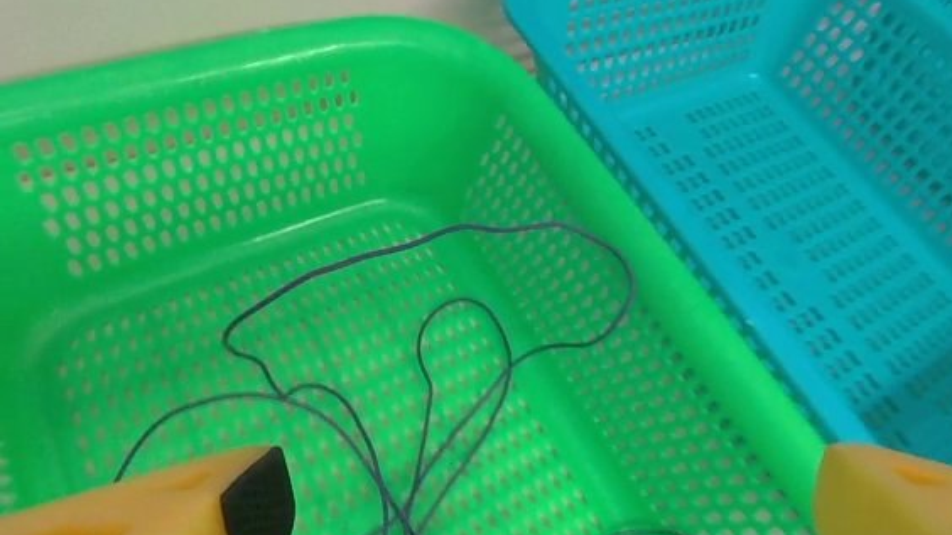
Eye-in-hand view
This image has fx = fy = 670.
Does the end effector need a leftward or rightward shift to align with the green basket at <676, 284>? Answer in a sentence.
For alignment with the green basket at <676, 284>, the direction of travel is right.
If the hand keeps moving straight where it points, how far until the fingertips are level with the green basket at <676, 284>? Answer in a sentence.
Only counting the approach direction, the green basket at <676, 284> is forward of the fingertip plane by 146 mm.
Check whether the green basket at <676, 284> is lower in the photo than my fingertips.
No.
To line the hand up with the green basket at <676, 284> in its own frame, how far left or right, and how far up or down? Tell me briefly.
Shift 48 mm to the right and 53 mm down.
